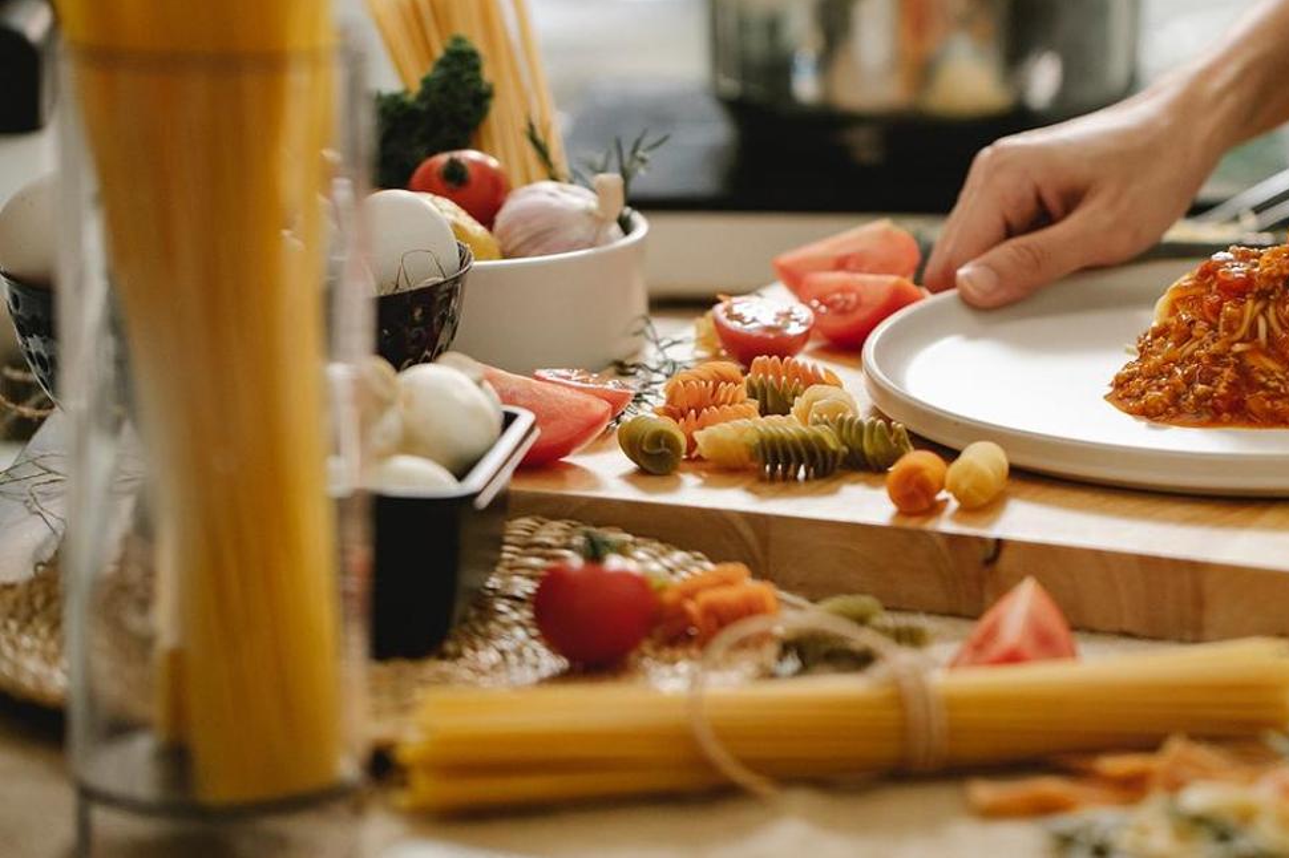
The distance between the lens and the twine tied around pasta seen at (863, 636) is thirty-three inches.
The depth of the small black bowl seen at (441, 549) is thirty-six inches.
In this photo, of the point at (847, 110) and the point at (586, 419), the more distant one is the point at (847, 110).
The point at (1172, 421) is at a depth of forty-two inches.
